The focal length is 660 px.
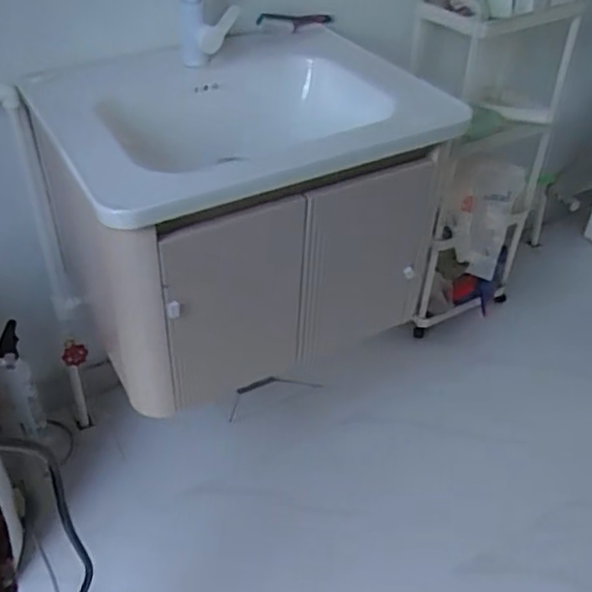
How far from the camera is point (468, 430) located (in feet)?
5.188

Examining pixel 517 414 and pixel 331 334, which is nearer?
pixel 331 334

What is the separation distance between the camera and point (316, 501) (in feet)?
4.604

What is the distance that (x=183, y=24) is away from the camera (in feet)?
3.563

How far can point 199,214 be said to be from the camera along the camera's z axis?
0.869 metres

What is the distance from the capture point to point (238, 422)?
1.541 m

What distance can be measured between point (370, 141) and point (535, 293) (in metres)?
1.087

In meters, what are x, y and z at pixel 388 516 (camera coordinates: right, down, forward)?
(0.187, 0.452, 1.393)

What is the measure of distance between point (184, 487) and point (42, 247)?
589 mm

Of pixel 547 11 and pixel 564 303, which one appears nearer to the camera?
pixel 547 11

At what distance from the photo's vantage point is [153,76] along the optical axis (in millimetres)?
1173

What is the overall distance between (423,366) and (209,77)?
89.9 cm

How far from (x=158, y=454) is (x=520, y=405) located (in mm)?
856

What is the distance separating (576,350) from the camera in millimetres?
1739

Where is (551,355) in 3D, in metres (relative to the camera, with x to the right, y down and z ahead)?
(0.637, 0.147, 1.730)

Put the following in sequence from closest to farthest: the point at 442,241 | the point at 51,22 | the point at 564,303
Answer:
the point at 51,22 → the point at 442,241 → the point at 564,303

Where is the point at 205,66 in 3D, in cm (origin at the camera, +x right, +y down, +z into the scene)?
(-15.9, -40.5, 115.0)

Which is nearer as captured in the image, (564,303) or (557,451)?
(557,451)

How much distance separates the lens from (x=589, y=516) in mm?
1421

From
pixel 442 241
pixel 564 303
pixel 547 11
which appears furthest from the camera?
pixel 564 303

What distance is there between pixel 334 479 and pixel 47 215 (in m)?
0.814

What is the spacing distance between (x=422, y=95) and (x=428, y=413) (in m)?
0.789

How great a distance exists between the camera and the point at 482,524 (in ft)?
4.571
